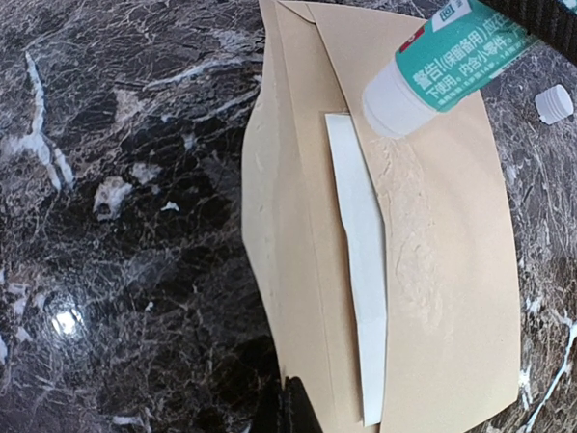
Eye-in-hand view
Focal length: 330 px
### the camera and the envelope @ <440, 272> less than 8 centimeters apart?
Nope

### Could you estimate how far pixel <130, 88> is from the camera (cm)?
11.3 centimeters

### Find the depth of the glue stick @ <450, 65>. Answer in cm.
7.0 centimeters

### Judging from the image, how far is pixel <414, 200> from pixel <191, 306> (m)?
0.098 meters

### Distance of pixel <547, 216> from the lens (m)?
0.170 meters

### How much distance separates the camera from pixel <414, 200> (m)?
0.134 meters

